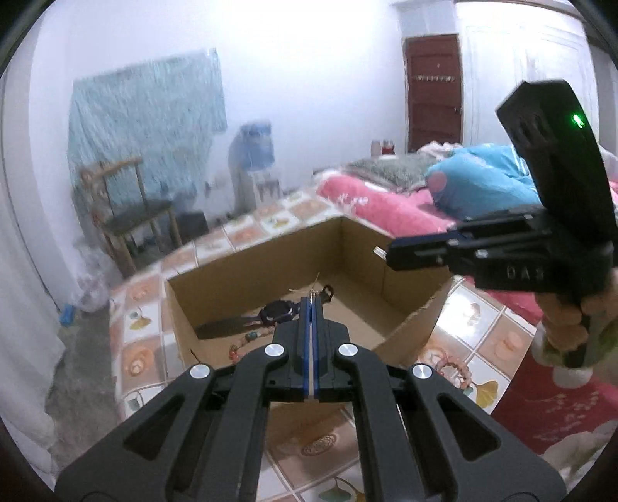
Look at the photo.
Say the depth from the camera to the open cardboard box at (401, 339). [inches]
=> 8.1 in
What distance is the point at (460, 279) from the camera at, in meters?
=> 0.361 m
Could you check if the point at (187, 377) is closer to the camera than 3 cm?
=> no
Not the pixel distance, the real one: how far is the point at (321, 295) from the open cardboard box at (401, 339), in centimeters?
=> 18.8 cm
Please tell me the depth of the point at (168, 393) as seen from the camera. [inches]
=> 2.1 in
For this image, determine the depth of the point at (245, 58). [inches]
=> 55.2 in
